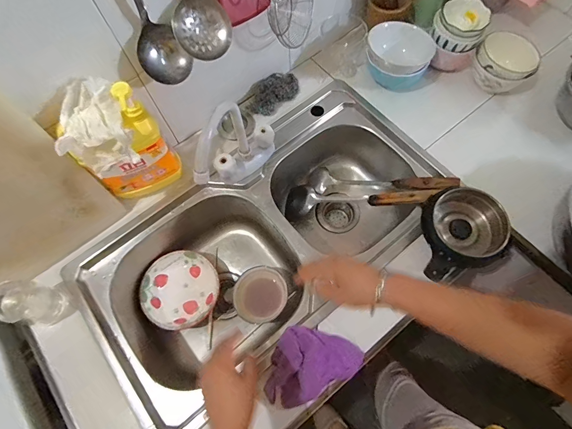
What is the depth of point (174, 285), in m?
0.739
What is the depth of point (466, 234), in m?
0.587
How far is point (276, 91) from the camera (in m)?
0.762
